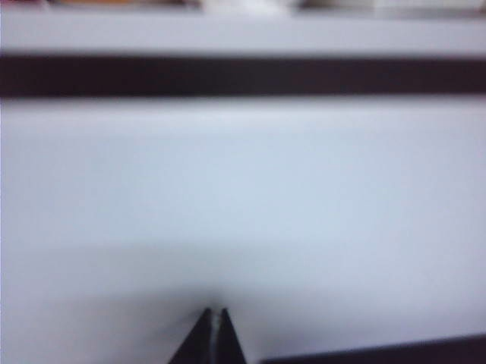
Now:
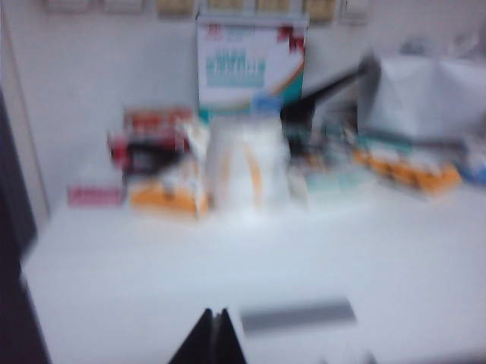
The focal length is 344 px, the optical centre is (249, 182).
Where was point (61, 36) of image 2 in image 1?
out of view
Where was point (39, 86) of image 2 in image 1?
out of view
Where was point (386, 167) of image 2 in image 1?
out of view
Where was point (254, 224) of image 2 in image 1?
out of view
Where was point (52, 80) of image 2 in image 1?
out of view
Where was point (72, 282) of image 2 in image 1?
out of view
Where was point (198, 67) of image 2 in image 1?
out of view
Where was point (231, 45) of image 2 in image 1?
out of view
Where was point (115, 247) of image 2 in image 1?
out of view
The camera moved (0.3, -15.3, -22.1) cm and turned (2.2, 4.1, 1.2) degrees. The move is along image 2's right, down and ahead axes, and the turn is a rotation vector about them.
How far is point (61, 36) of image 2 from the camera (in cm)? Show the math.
In image 1: out of view, so can't triangulate
Depth ≈ 69.9 cm
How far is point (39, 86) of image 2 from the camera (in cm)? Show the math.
In image 1: out of view, so can't triangulate
Depth ≈ 73.0 cm
